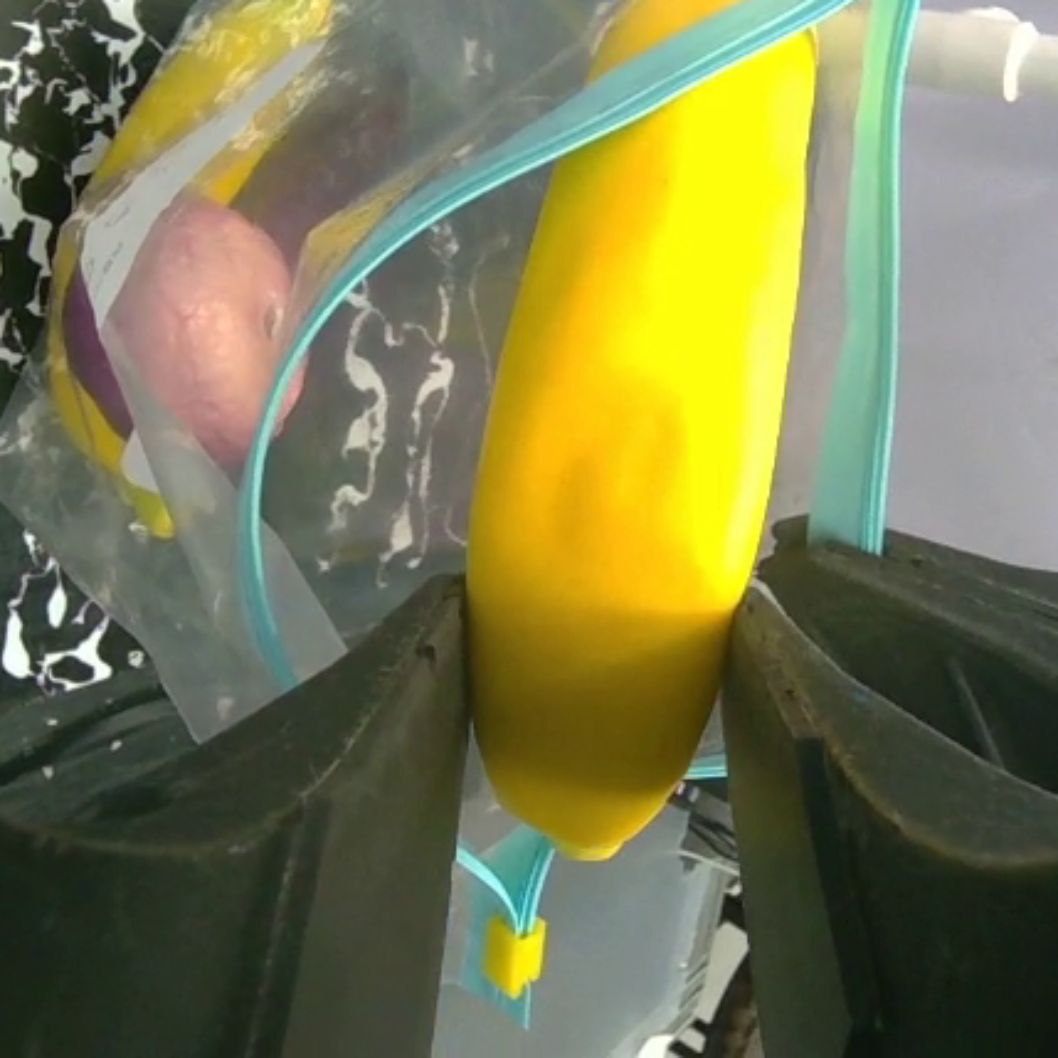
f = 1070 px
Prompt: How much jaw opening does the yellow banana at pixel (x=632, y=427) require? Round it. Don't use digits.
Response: four centimetres

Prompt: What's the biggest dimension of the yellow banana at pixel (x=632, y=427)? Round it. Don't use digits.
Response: ten centimetres

